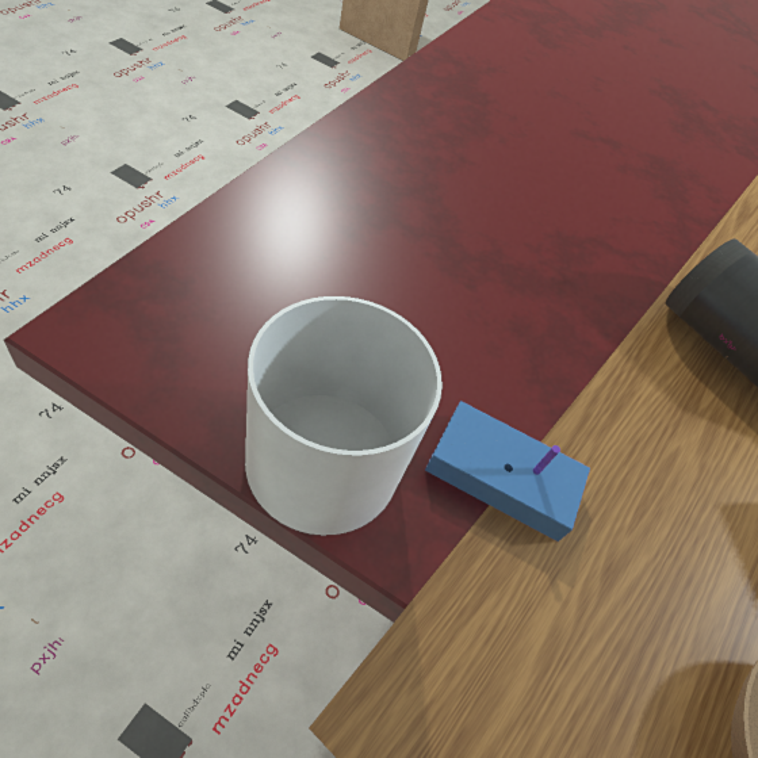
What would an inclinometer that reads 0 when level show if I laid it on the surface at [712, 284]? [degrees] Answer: 60
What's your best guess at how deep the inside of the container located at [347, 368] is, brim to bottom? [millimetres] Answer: 80
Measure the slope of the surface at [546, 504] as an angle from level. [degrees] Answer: 0
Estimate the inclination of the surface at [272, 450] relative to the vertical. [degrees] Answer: 0
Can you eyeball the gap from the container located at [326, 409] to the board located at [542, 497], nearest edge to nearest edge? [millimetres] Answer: 15
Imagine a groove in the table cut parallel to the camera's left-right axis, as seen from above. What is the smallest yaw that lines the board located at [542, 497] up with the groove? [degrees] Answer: 26
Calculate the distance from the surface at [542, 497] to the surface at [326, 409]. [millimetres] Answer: 126
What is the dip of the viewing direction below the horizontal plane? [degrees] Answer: 53
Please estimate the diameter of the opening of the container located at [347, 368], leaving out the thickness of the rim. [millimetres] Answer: 79
